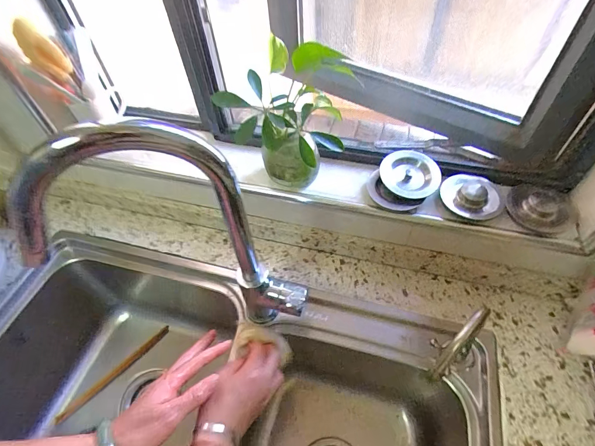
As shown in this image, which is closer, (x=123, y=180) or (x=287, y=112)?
(x=287, y=112)

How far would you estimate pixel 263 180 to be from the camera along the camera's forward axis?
532 millimetres

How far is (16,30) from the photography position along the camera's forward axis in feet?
1.450

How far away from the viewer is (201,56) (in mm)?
501

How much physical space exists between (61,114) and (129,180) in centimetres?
13.8

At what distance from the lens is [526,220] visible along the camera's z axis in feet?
1.535

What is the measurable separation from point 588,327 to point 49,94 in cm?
79.5

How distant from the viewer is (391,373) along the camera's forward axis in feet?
1.955

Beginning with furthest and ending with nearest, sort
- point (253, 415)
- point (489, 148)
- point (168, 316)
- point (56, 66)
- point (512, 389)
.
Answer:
point (168, 316) > point (489, 148) > point (56, 66) > point (512, 389) > point (253, 415)

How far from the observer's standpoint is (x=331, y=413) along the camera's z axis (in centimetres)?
60.8

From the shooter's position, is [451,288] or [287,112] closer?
[287,112]

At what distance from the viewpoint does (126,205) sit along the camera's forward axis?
0.641 meters

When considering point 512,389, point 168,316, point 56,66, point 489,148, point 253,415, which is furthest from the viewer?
point 168,316

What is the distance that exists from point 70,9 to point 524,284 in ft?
2.595

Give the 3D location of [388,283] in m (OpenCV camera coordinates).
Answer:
(0.143, 0.095, 0.542)

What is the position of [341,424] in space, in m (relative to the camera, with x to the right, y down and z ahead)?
(0.076, 0.352, 0.599)

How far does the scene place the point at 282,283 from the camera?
473mm

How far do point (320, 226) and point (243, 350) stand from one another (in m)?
0.220

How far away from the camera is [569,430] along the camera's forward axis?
1.352ft

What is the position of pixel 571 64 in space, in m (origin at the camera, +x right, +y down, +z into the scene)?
(0.340, -0.197, 0.428)

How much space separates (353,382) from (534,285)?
0.329m

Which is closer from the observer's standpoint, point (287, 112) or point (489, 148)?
point (287, 112)

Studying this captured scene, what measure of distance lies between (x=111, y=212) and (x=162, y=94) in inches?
10.62
